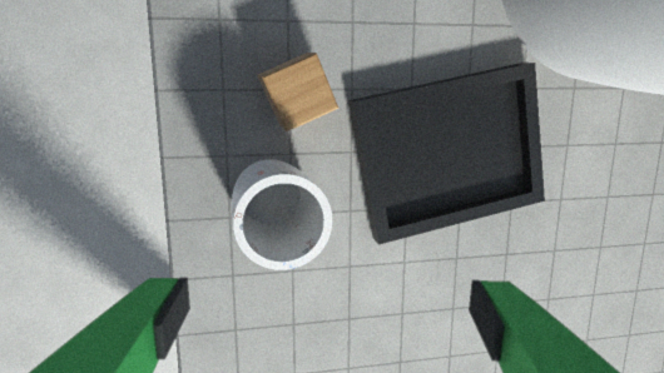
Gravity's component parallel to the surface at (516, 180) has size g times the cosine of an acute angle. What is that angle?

89°

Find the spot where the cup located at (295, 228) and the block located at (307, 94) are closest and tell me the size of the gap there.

16 mm

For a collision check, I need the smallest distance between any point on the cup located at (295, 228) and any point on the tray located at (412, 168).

32 mm

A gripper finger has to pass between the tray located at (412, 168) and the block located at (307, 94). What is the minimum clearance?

12 mm

